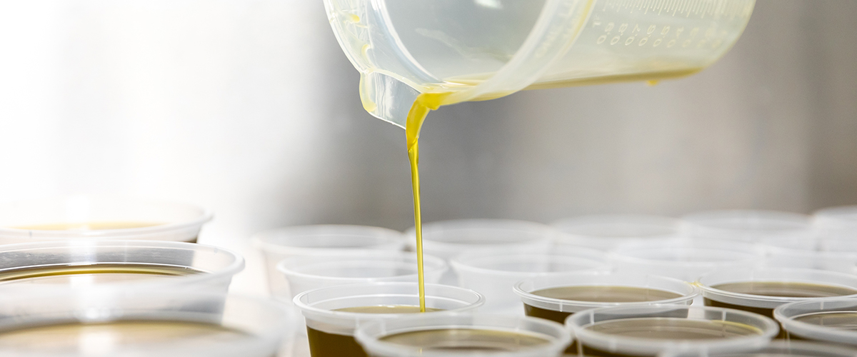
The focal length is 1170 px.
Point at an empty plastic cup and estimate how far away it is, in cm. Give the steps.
Pixel: (357, 269)
Edge pixels: (280, 272), (445, 265)
Span in pixels = sqrt((445 - 280)**2 + (272 - 265)**2) = 165 px
True span ~ 6.6 cm
Distance = focal length * true span / span in pixels = 1170 * 6.6 / 165 = 46.8 cm
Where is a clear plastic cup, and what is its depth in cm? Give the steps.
Pixel: (596, 280)
Edge pixels: (519, 295), (694, 287)
Span in pixels = sqrt((694 - 519)**2 + (295 - 287)**2) = 175 px
True span ~ 6.2 cm
Distance = focal length * true span / span in pixels = 1170 * 6.2 / 175 = 41.5 cm
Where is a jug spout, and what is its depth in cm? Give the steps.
Pixel: (386, 97)
Edge pixels: (360, 78), (407, 112)
Span in pixels = sqrt((407 - 360)**2 + (112 - 78)**2) = 58 px
True span ~ 2.0 cm
Distance = focal length * true span / span in pixels = 1170 * 2.0 / 58 = 40.3 cm
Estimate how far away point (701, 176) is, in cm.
62.5
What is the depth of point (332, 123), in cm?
54.6
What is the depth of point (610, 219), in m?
0.605
